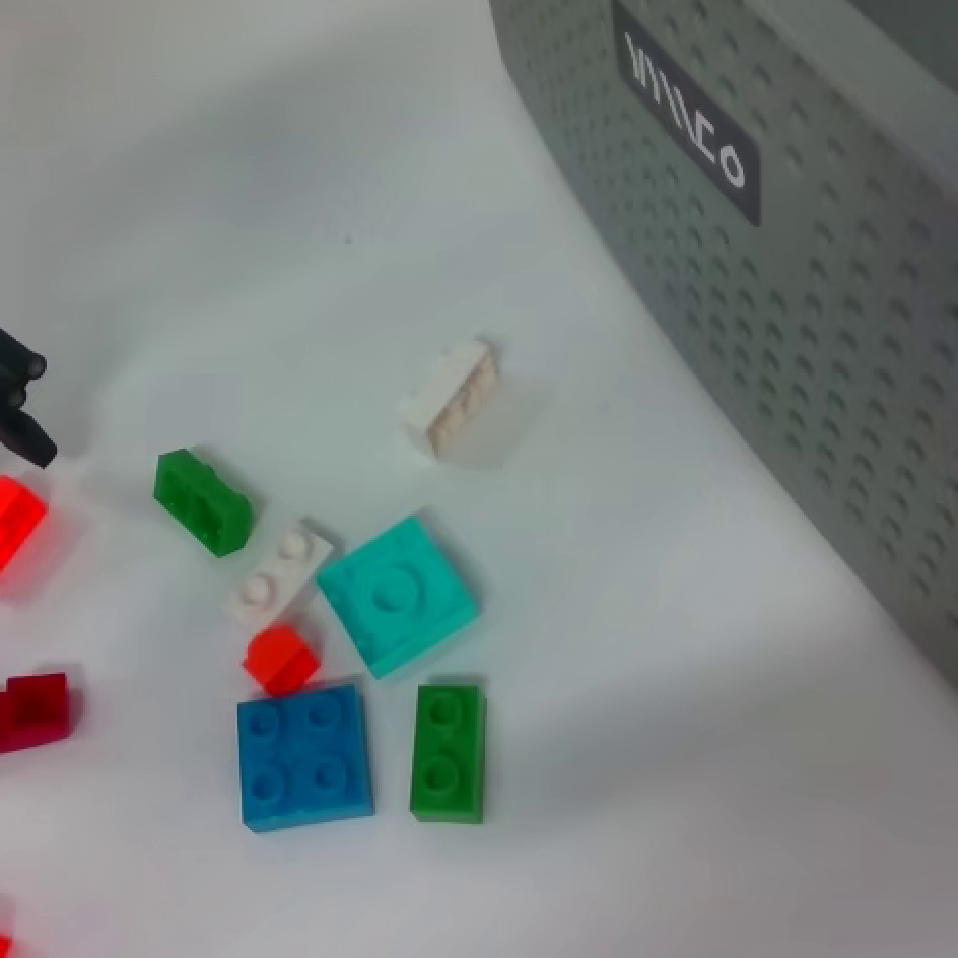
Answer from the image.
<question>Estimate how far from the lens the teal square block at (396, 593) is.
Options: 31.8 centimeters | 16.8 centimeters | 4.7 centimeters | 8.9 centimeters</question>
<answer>31.8 centimeters</answer>
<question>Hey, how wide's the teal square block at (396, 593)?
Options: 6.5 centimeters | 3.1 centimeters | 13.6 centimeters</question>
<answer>3.1 centimeters</answer>
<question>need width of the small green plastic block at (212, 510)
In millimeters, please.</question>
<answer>17 millimeters</answer>
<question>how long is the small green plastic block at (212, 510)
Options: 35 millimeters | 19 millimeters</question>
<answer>35 millimeters</answer>
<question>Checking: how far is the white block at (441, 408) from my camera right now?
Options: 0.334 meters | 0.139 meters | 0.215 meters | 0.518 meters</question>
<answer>0.334 meters</answer>
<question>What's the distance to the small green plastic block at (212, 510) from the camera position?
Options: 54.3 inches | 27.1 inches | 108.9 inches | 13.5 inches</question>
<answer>13.5 inches</answer>
